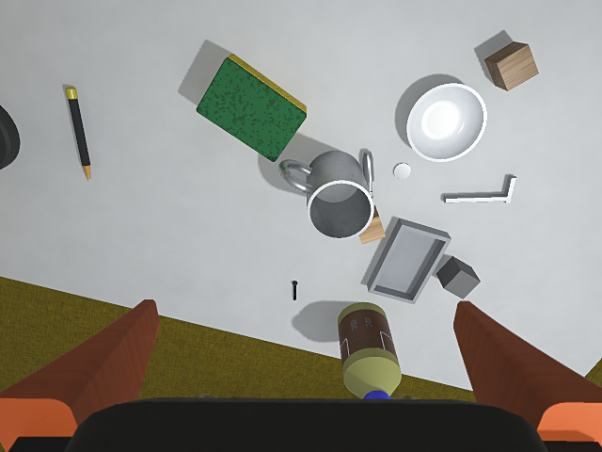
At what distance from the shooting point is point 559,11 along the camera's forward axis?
400mm

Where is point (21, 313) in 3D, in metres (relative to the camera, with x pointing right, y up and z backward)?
(-1.156, -0.359, -1.710)

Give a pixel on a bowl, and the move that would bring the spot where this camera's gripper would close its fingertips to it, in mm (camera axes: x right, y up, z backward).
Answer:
(446, 122), offset (156, 138, -322)

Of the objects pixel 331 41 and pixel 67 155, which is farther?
pixel 67 155

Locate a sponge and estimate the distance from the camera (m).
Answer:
(252, 107), 0.406 m

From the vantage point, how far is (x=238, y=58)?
412mm

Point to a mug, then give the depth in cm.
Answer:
(337, 201), 49.2 cm

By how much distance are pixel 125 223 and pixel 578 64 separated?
21.02 inches

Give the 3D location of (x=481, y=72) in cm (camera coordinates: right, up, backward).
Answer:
(18.6, 15.8, -42.7)

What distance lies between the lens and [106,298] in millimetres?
568

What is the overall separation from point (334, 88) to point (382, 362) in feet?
1.021

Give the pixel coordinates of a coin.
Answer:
[402,170]

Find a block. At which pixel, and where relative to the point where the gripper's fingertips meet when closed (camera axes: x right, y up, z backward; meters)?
(512,66), offset (0.200, 0.178, -0.269)

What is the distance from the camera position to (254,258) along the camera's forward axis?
53.6cm

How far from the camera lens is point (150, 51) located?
1.373 ft

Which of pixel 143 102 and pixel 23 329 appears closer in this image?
pixel 143 102

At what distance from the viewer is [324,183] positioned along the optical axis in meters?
0.395

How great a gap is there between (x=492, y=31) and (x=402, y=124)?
0.397 ft

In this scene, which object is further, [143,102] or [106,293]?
[106,293]

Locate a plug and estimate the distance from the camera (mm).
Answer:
(369, 169), 465 mm

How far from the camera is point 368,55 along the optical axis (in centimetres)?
41.9

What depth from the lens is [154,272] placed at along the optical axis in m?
0.547

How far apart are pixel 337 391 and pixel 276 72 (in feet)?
5.808
